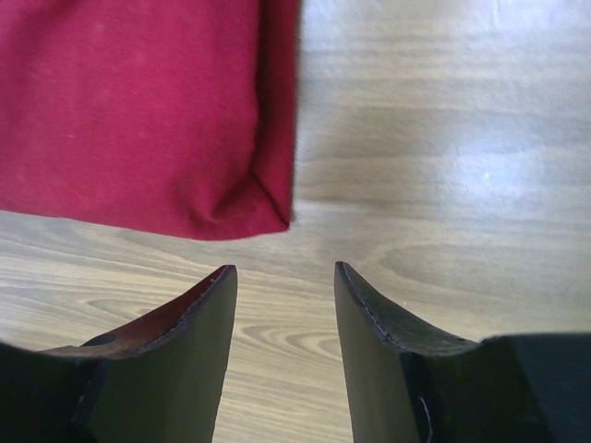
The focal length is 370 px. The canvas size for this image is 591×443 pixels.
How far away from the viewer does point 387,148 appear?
0.157m

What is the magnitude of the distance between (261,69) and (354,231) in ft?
0.281

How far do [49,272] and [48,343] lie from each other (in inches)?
3.69

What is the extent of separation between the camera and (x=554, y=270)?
0.164m

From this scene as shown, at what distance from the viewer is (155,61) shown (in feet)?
0.482

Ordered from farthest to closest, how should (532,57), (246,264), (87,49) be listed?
(246,264)
(87,49)
(532,57)

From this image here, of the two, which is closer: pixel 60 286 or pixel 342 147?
pixel 342 147

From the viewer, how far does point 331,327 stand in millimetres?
218

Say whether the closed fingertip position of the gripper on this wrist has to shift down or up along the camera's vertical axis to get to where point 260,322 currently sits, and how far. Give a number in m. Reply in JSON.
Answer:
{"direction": "down", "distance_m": 0.043}

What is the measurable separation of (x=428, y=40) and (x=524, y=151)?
0.190 feet

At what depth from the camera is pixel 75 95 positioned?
0.538 feet

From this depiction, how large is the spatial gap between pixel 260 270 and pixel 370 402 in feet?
0.451

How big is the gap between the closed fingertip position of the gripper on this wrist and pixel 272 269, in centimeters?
5.9

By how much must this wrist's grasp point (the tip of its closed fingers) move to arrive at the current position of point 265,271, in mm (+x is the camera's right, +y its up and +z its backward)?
(-13, -8, -61)

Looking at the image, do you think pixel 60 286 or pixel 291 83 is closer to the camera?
pixel 291 83

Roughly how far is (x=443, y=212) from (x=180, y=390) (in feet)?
0.433

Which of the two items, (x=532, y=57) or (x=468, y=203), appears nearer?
(x=532, y=57)

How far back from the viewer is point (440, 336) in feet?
0.245

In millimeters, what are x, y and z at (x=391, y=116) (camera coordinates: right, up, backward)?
(39, 45, -151)

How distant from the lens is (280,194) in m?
0.178

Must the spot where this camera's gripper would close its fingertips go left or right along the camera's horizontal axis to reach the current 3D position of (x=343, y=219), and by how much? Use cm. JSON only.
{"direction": "right", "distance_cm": 2.8}

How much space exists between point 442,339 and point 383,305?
24mm

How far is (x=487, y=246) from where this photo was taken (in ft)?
0.547

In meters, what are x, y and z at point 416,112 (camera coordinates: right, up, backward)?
(0.048, 0.045, -0.147)

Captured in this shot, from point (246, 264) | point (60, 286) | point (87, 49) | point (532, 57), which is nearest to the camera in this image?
point (532, 57)

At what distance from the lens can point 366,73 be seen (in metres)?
0.145

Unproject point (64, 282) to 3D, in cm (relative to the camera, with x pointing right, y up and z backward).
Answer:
(-17.3, -4.4, -26.8)
